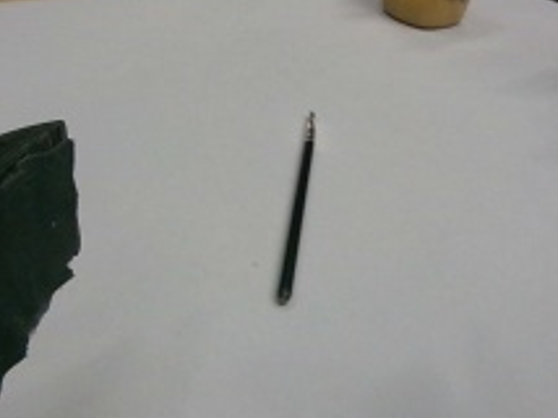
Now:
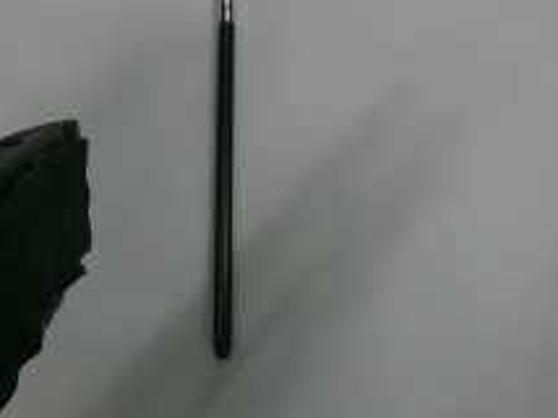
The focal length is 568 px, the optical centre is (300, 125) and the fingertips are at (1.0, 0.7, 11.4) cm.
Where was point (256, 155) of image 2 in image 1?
[327, 200]
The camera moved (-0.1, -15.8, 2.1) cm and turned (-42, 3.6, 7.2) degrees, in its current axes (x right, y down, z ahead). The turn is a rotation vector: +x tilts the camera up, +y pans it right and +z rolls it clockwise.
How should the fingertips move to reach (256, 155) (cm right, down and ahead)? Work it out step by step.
Match in image 1: (327, 200)
Lens distortion: small
Corrected for the turn = (327, 200) rotated by (42, -3.6, -7.2) degrees = (271, -266)
Parallax in y = -266 - 155 = -421 px
Pixels from centre = -266 - 125 = -391 px
Depth = (focal length * move down - pixels from centre * move ahead) / parallax = (568 * (-15.8) - (-391) * 2.1) / (-421) = (-8974.4 - (-821.1)) / (-421) = -8153.3 / (-421) = 19.4 cm
Right of the camera = (x - centre x) * depth / focal length = (256 - 300) * 19.4 / 568 = -1.5 cm
Down from the camera = (y - centre y) * depth / focal length = (155 - 125) * 19.4 / 568 = 1.0 cm
From the fingertips = (right, down, depth) - fingertips = (-1.5, 1.0, 19.4) - (1.0, 0.7, 11.4) = (-2.5, 0.3, 8.0) cm
Between the fingers? no
